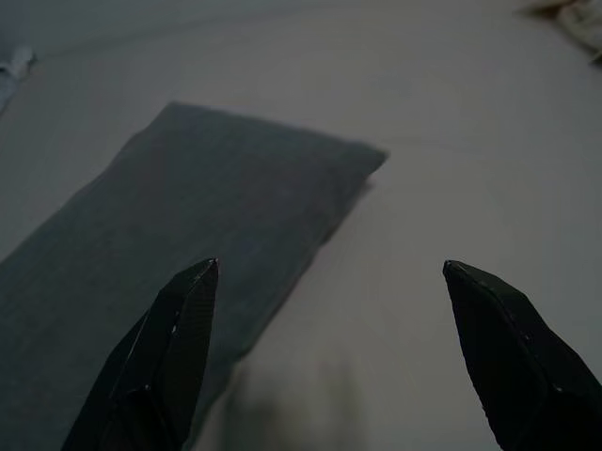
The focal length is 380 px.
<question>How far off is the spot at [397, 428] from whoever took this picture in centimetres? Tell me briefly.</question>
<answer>Maybe 28.3 cm.</answer>
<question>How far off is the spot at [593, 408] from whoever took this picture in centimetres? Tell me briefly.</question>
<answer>Maybe 6.1 cm.</answer>
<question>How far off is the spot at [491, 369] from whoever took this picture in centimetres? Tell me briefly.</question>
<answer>Maybe 8.3 cm.</answer>
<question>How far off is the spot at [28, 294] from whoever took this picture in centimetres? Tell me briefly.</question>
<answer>Maybe 27.4 cm.</answer>
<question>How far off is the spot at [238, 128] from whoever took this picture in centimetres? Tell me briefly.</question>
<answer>Maybe 37.3 cm.</answer>
